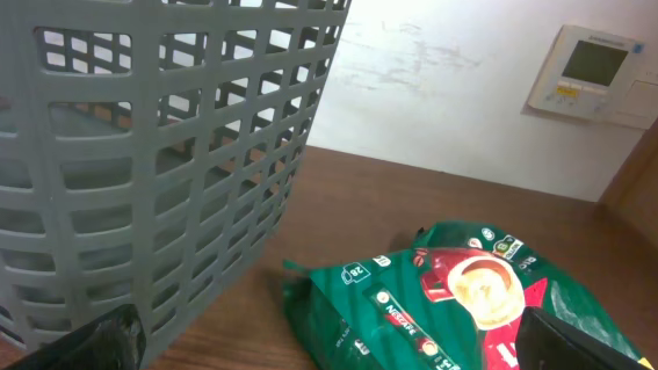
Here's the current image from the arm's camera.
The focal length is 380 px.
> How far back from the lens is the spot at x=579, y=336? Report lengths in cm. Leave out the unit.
7.5
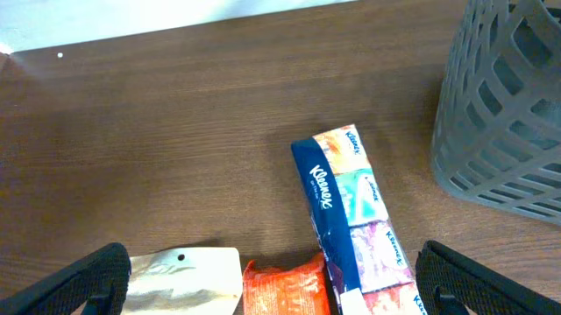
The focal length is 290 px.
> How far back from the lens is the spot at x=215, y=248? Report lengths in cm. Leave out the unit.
30.7
